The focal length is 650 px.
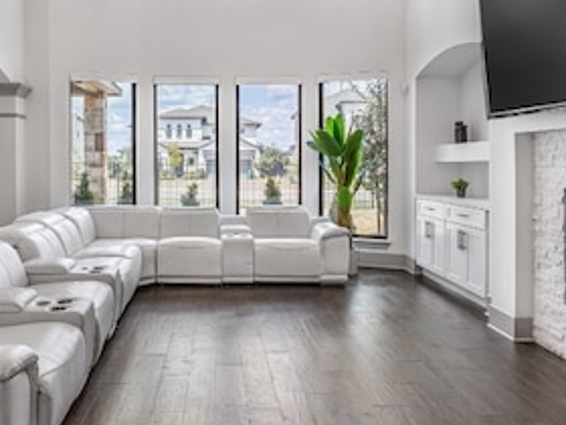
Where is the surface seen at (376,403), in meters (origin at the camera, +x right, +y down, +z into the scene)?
(0.51, 1.07, 3.83)

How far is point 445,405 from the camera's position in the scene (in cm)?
385

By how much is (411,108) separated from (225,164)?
250 cm

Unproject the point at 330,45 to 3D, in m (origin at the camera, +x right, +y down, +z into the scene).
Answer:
(0.60, -2.20, 8.48)

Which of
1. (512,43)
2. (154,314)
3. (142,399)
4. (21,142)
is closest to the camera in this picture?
(142,399)

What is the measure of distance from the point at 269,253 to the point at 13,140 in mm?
3345

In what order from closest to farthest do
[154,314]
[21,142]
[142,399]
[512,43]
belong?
1. [142,399]
2. [512,43]
3. [154,314]
4. [21,142]

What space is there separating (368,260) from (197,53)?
352 centimetres

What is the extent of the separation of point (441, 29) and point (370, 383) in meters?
4.24

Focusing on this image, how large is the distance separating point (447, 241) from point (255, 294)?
205 centimetres

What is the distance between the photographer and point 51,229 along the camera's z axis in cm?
579

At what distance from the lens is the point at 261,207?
8.21m

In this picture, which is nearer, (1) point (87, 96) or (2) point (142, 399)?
(2) point (142, 399)

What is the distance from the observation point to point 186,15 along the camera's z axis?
27.4ft

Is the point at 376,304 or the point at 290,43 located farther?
the point at 290,43

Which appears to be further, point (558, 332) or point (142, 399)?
point (558, 332)

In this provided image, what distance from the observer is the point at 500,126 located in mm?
5418

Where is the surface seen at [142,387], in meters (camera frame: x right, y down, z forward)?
(-0.86, 1.06, 3.92)

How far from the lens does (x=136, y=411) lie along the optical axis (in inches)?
140

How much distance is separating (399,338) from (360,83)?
431 centimetres

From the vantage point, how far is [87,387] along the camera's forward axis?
389 cm

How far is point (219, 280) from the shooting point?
720cm

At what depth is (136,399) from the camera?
3734 millimetres
